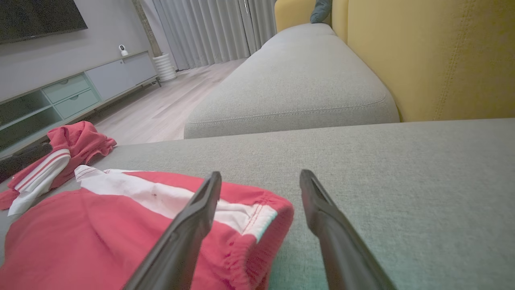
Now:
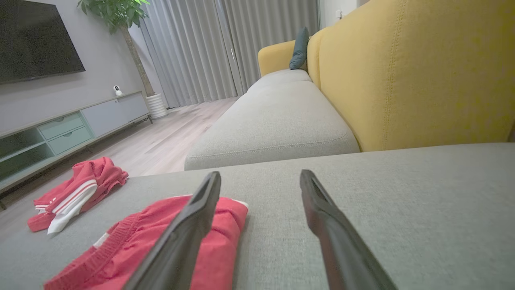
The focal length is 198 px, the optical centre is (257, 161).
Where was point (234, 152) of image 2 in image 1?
[241, 118]
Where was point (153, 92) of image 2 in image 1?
[161, 53]
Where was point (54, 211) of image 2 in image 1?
[16, 188]
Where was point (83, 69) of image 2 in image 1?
[85, 26]
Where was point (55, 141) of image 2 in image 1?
[61, 105]
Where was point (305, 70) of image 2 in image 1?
[329, 23]
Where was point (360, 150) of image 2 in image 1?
[401, 119]
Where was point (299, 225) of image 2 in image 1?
hidden
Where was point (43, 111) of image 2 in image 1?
[48, 73]
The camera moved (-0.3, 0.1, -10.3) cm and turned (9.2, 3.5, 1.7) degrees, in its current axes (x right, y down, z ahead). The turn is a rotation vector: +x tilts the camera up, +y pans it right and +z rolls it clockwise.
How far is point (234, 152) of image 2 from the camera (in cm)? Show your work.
Match in image 1: (241, 118)
Lens distortion: small
Corrected for the turn = (241, 118) rotated by (-9.2, -3.5, -1.7) degrees = (228, 151)
Disparity in x = 228 − 234 = -6 px, too small to triangulate
Estimated depth ≈ 60.7 cm
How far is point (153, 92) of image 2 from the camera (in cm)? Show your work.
Match in image 1: (161, 53)
Lens distortion: small
Corrected for the turn = (161, 53) rotated by (-9.2, -3.5, -1.7) degrees = (150, 91)
Disparity in x = 150 − 153 = -3 px, too small to triangulate
Estimated depth ≈ 339.9 cm
